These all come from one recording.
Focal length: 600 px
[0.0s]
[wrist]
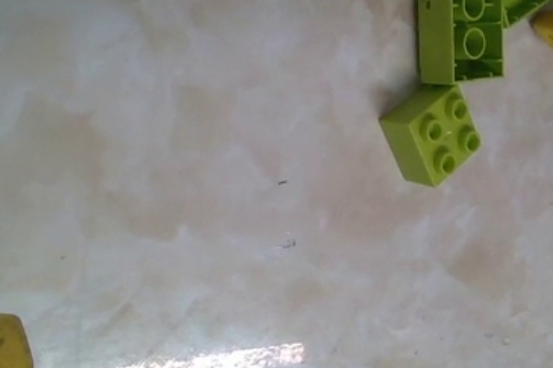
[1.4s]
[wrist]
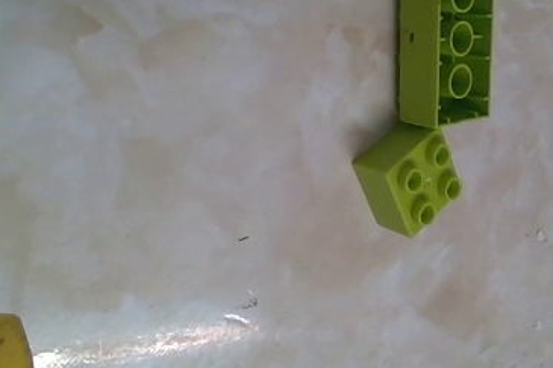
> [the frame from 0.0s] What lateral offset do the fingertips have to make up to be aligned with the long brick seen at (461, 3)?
Right: 0.055 m.
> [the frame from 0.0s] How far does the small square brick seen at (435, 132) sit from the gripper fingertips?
0.160 m.
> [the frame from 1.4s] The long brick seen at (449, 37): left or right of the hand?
Right.
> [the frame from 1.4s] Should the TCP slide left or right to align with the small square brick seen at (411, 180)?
Right.
